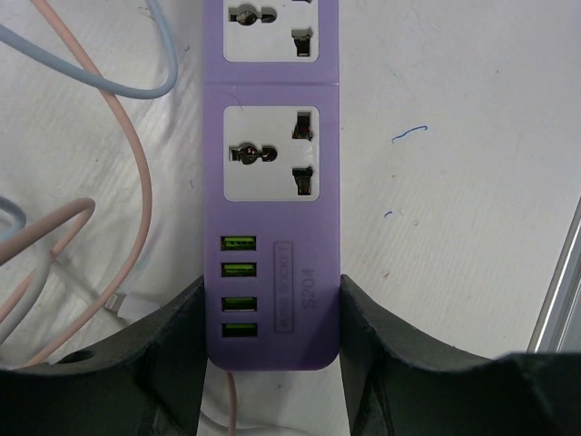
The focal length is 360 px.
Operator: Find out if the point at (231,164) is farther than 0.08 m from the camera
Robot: yes
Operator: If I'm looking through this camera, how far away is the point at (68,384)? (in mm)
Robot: approximately 49 mm
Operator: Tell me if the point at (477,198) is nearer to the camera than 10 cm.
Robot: no
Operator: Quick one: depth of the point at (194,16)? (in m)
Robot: approximately 0.149 m
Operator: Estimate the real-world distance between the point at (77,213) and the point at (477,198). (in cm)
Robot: approximately 20.0 cm
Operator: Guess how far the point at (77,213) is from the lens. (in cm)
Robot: approximately 13.6 cm
